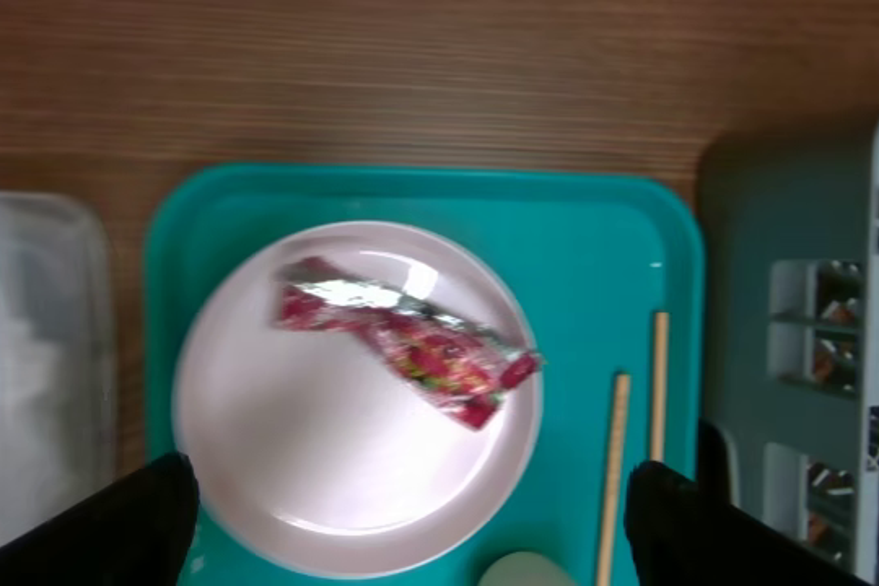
<question>Measured from the gripper fingertips, where does the red-and-white snack wrapper sit? Use meters and the camera axes x right, y forward, z up, and give x, y, z.</question>
<answer>(0.017, 0.164, 0.006)</answer>
